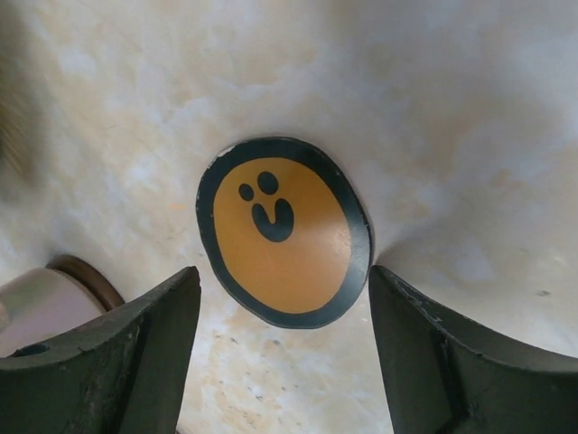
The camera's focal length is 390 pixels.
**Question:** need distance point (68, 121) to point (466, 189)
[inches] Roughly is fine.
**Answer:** Approximately 8 inches.

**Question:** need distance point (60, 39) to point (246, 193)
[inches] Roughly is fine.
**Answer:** Approximately 5 inches.

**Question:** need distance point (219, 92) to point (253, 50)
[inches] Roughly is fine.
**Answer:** Approximately 1 inch.

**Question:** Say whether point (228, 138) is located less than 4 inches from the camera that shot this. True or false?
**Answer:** false

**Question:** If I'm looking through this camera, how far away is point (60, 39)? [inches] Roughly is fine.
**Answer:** 7 inches or so.

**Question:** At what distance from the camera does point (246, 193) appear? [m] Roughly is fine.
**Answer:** Looks like 0.16 metres.

